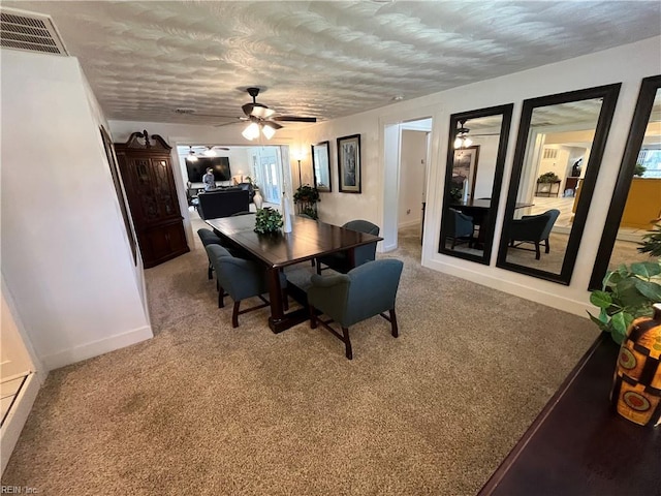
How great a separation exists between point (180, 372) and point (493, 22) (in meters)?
3.26

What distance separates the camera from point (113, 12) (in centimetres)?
145

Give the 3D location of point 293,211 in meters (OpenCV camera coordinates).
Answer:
(-0.89, -0.89, 6.46)

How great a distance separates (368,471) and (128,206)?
4.42 m

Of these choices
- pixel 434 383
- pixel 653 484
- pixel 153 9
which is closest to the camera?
pixel 653 484

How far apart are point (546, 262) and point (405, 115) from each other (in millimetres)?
2558

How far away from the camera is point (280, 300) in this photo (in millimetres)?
2436

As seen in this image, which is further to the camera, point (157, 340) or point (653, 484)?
point (157, 340)

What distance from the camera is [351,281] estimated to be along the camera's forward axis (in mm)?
1851

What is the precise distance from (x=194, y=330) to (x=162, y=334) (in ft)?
0.94

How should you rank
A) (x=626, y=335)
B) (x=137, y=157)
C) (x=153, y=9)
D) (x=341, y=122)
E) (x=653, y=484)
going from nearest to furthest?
(x=653, y=484)
(x=626, y=335)
(x=153, y=9)
(x=137, y=157)
(x=341, y=122)

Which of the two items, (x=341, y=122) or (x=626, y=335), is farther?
(x=341, y=122)

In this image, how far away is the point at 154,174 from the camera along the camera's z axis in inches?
170

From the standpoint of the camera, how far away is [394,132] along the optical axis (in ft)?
13.8

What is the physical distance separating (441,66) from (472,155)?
1202mm

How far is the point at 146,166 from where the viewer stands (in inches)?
165

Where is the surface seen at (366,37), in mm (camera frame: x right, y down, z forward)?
(248, -1463, 1847)

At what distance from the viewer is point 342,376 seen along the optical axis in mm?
1952

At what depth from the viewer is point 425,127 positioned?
505cm

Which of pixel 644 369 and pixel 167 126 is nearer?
pixel 644 369

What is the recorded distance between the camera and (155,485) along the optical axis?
4.33ft

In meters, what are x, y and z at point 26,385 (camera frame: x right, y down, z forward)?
(-2.09, 0.95, 1.82)

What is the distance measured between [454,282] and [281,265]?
7.88 ft
